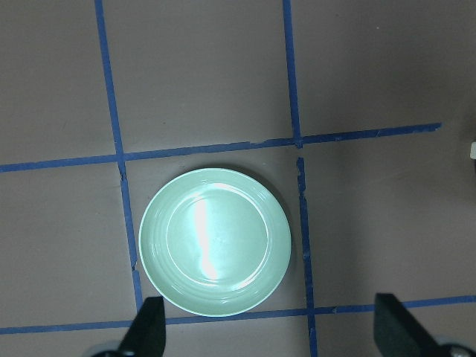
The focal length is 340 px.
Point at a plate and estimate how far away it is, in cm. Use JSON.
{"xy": [216, 242], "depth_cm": 47.9}
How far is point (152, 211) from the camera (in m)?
0.47
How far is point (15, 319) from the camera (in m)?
0.51
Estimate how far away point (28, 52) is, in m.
0.46
